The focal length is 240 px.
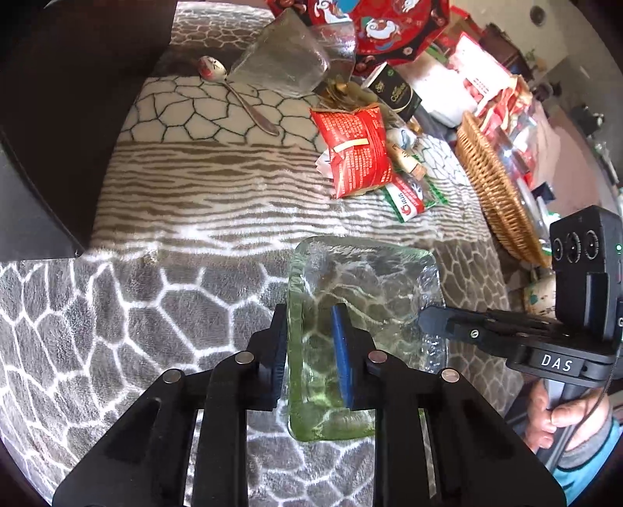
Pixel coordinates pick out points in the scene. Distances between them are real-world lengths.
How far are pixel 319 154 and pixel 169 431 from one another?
0.646 feet

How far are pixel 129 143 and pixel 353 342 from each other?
0.18m

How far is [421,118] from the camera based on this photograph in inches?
13.33

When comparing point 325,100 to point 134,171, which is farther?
point 325,100

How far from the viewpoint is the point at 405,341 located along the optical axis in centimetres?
14.7

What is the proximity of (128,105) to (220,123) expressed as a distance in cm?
8.2

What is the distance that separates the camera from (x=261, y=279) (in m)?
0.13

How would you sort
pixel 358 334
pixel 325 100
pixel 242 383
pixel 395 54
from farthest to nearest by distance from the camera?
pixel 395 54, pixel 325 100, pixel 358 334, pixel 242 383

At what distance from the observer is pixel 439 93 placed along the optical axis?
1.100 feet

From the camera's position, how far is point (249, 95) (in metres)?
0.18

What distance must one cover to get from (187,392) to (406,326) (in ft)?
0.46

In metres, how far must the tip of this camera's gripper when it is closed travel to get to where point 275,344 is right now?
0.04

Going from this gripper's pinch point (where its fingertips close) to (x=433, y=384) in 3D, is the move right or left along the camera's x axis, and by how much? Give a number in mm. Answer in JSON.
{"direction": "right", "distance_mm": 40}

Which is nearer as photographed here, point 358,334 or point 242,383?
point 242,383

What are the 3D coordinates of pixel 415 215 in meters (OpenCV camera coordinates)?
(0.096, -0.033, 0.204)

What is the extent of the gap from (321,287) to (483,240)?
26.7 cm

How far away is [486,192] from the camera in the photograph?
0.29 meters

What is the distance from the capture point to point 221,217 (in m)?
0.13

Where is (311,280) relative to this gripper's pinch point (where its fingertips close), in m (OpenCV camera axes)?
(0.001, -0.018, 0.007)

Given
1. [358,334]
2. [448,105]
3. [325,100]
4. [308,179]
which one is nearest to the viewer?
[358,334]

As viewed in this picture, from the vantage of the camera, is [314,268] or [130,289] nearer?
[130,289]

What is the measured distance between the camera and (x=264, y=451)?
0.09 meters

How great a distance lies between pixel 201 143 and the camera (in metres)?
0.14

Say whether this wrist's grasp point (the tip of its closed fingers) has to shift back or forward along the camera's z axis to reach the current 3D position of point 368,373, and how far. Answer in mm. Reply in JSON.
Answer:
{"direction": "back", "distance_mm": 59}

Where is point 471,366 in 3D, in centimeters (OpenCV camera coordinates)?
(15.7, 11.2, 17.5)

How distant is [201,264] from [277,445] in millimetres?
105

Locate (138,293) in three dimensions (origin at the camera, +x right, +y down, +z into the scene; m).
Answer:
(-0.086, 0.021, 0.096)
